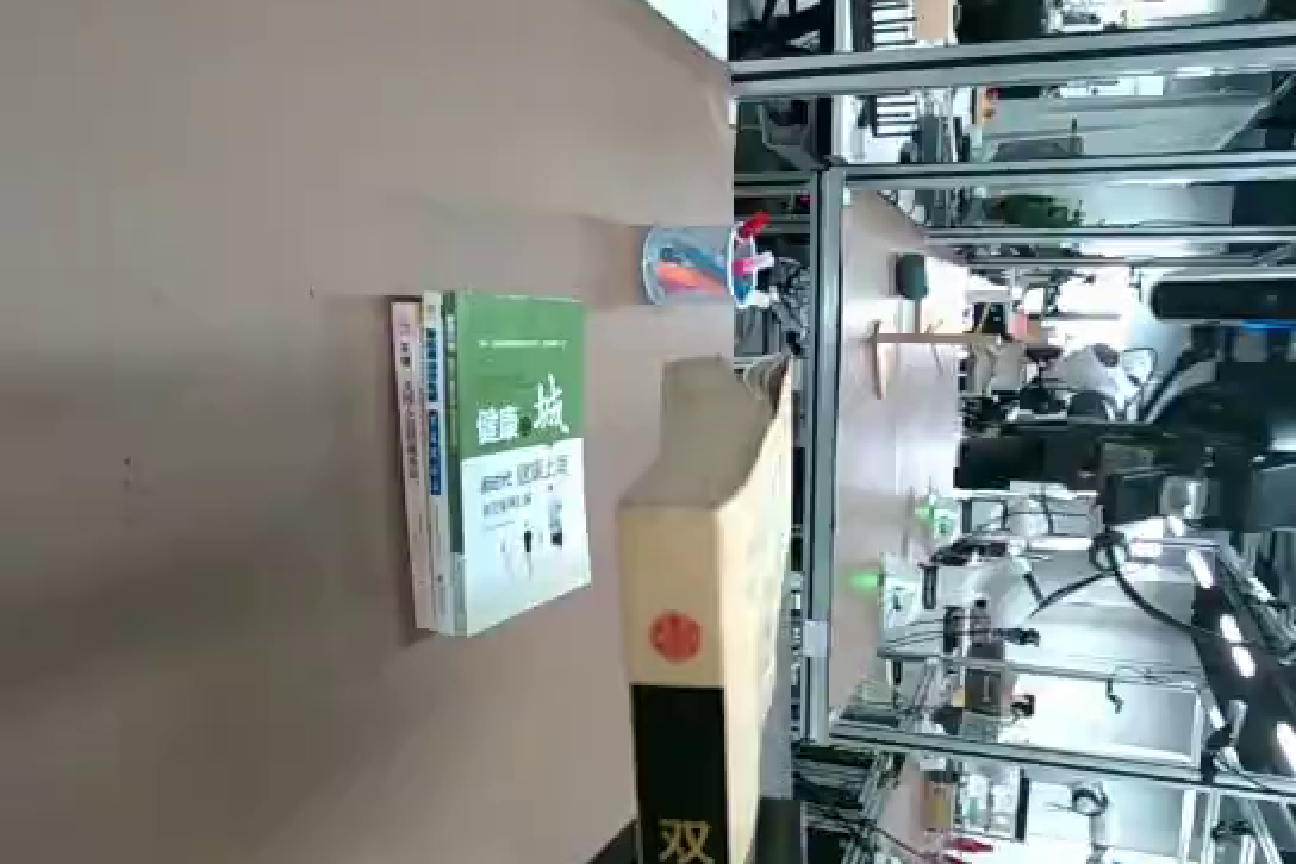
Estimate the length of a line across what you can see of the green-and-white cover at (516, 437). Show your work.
Actual size ~ 23.4 cm
Endpoints: (515, 295), (518, 612)
Size in pixels = sqrt((518 - 515)**2 + (612 - 295)**2) = 317 px
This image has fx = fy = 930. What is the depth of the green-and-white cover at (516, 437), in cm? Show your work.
Distance from the camera = focal length * actual size / size in pixels = 930 * 23.4 / 317 = 68.6 cm
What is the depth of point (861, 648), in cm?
231.4
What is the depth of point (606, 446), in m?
0.918
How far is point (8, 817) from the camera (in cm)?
40.2
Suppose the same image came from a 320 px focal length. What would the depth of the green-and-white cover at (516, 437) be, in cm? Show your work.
Distance from the camera = focal length * actual size / size in pixels = 320 * 23.4 / 317 = 23.6 cm
